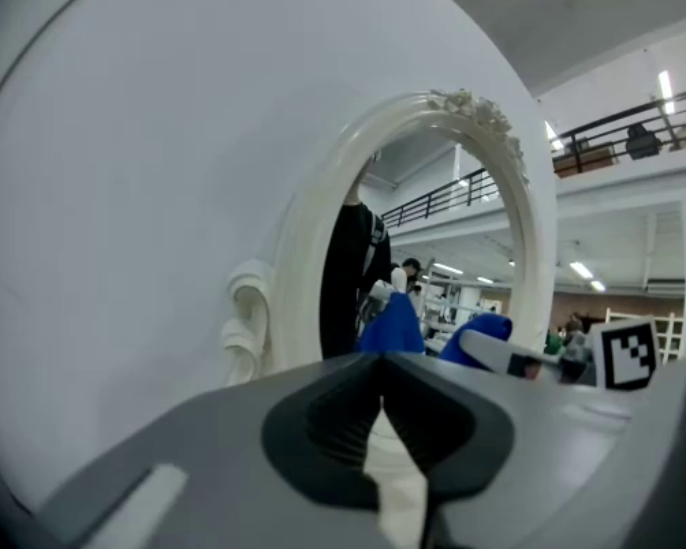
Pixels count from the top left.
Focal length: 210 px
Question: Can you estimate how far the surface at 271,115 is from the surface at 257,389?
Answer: approximately 29.8 centimeters

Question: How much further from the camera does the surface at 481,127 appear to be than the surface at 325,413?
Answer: approximately 20.4 centimeters

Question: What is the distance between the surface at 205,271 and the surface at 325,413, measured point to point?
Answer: approximately 21.7 centimeters

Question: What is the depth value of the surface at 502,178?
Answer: approximately 34.2 centimeters

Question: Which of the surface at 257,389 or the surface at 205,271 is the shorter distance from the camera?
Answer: the surface at 257,389

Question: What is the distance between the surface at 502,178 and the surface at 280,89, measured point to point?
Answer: approximately 46.2 centimeters

